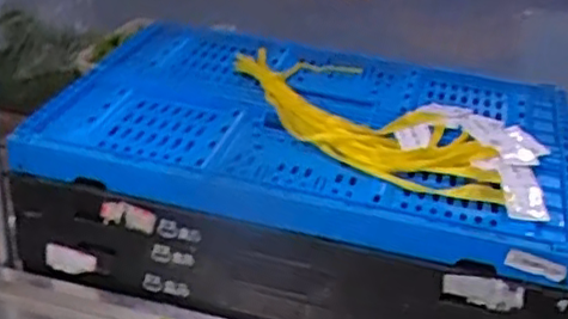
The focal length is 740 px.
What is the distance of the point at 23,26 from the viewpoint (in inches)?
80.41

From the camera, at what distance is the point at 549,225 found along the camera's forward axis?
0.673 meters

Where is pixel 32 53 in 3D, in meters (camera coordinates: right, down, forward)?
(-0.679, -0.288, 2.025)

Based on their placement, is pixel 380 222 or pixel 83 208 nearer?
pixel 380 222

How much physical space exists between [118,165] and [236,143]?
122 mm

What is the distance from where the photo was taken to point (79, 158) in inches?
28.93

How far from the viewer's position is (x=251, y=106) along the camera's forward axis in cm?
81.8

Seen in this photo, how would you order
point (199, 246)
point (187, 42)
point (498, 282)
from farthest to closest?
point (187, 42) → point (199, 246) → point (498, 282)

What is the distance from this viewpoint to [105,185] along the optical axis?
0.742m

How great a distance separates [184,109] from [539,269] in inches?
16.18

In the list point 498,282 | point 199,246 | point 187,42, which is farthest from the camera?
point 187,42

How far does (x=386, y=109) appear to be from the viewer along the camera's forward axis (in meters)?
0.835

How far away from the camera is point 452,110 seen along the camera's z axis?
0.804 m

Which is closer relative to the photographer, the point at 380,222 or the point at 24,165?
the point at 380,222

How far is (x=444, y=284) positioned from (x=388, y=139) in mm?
162

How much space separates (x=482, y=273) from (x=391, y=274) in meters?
0.084

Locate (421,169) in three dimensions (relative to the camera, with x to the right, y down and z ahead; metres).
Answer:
(0.135, 0.009, 0.726)

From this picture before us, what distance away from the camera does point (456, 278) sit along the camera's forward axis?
0.677 m

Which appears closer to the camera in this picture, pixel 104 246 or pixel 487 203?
pixel 487 203

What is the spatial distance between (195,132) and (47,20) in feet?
5.025

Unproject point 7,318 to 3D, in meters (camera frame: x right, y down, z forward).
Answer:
(-0.295, 0.170, 0.807)

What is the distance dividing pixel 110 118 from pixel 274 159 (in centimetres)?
19.2

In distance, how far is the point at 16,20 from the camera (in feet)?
6.708
